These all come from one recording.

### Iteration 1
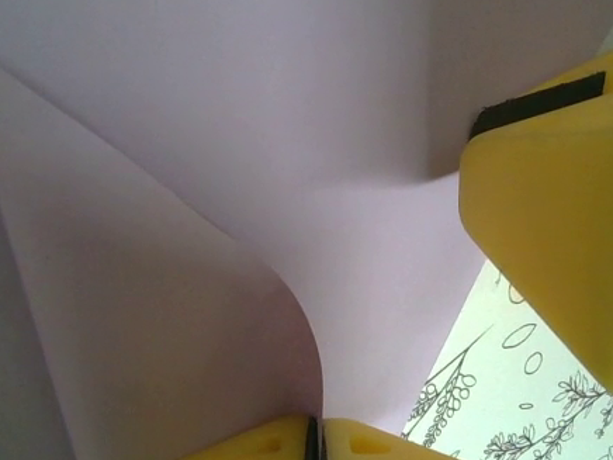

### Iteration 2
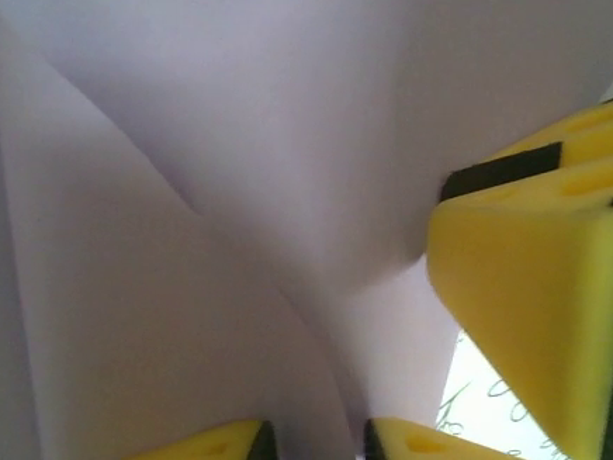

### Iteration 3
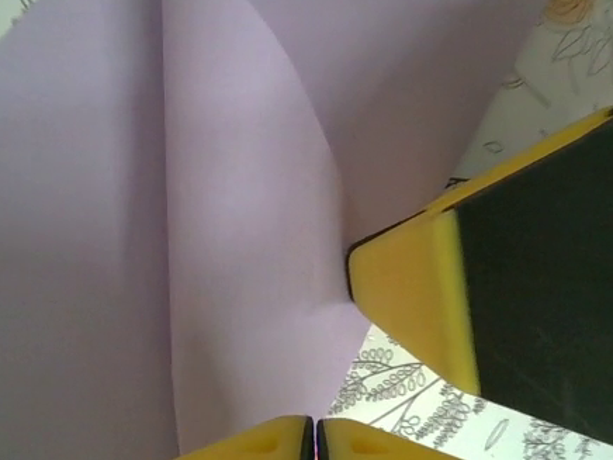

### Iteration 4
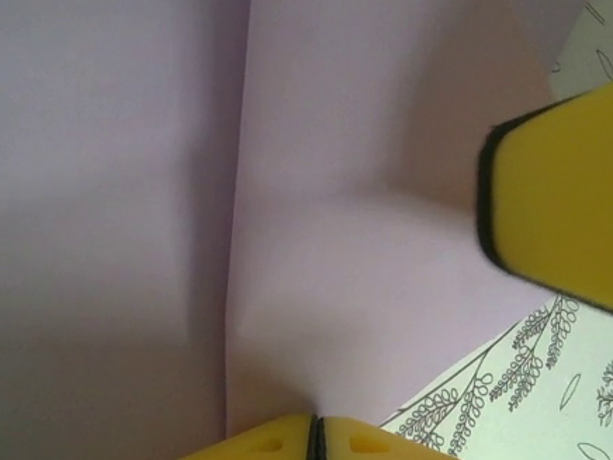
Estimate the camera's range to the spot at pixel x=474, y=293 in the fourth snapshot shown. 4.7 in
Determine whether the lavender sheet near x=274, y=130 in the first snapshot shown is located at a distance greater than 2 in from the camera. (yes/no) Yes
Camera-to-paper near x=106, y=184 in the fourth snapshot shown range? 3.2 in
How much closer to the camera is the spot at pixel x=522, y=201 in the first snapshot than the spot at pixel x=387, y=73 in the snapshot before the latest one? 2.7 in
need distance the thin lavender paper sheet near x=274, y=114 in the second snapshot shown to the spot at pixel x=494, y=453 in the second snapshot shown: 2.3 in
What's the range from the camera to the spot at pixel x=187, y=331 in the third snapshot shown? 4.5 in
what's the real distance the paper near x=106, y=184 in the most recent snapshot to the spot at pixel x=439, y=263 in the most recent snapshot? 2.8 in
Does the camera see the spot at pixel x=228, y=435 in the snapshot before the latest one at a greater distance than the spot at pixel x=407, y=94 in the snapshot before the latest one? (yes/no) No
